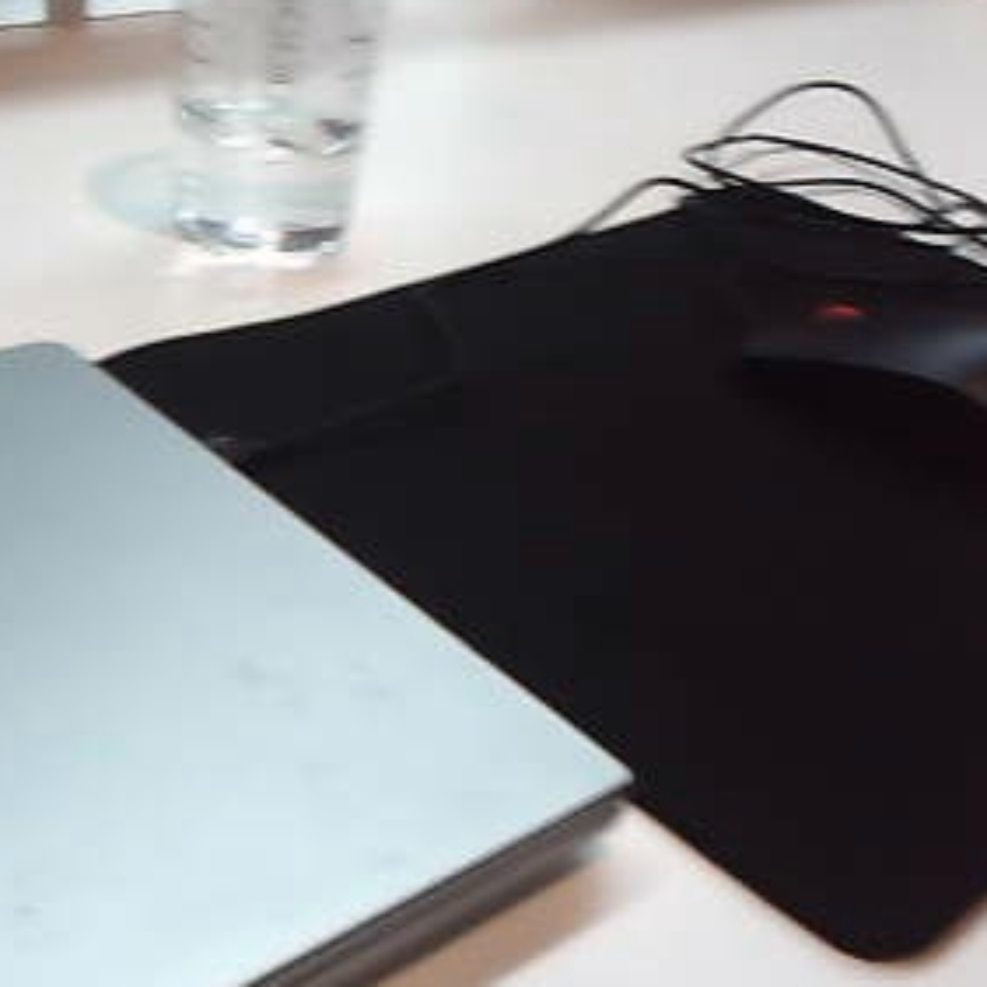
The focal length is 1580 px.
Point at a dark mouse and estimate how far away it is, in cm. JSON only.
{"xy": [974, 386], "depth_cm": 47.3}
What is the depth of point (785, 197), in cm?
67.8
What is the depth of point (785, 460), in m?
0.475
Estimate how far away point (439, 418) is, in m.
0.479
